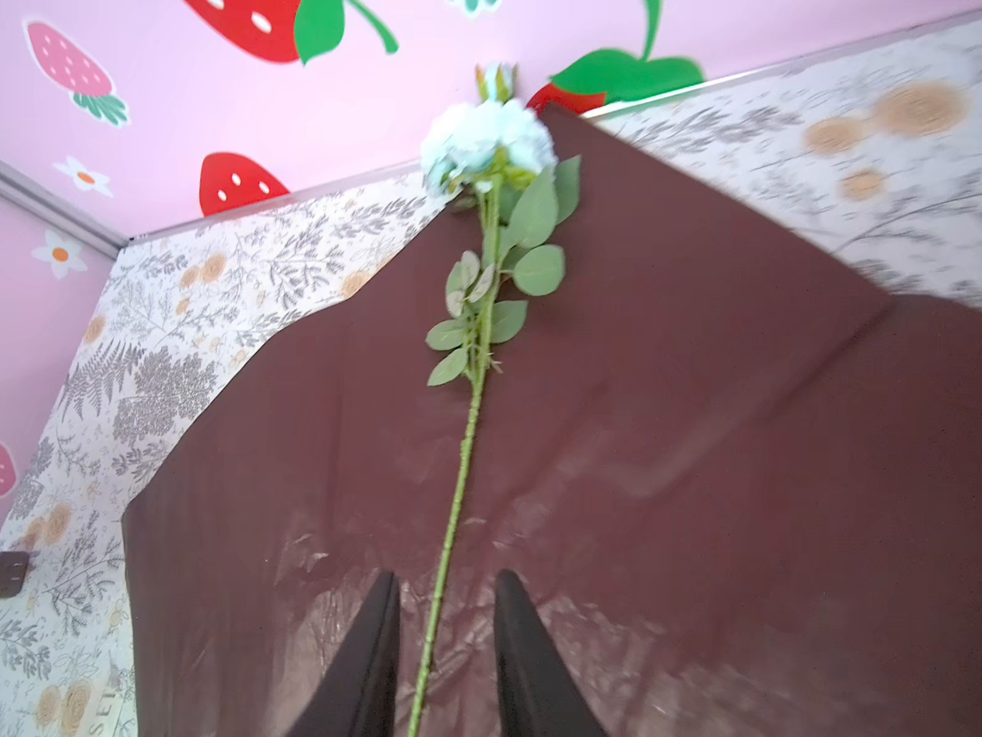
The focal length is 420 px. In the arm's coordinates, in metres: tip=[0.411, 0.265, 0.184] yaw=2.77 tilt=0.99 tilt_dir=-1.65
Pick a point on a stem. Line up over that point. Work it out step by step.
Stem: pixel (466, 449)
Spot straight below the gripper: (563, 587)
Gap right in the picture ≈ -0.053 m
Gap up in the picture ≈ 0.078 m
Picture right, in the arm's axes = (cos(yaw), sin(yaw)) = (cos(2.77), sin(2.77)) = (-0.932, 0.363)
Picture up, in the arm's axes = (-sin(yaw), cos(yaw)) = (-0.363, -0.932)
Move = gap right * picture right + gap up * picture up = -0.053 * (-0.932, 0.363) + 0.078 * (-0.363, -0.932) = (0.021, -0.092) m
New position = tip + move = (0.411, 0.265) + (0.021, -0.092) = (0.432, 0.173) m
Distance to move = sqrt(0.021^2 + (-0.092)^2) = 0.094 m
Lined up already (within 0.02 m)? 0.094 >= 0.02, so no
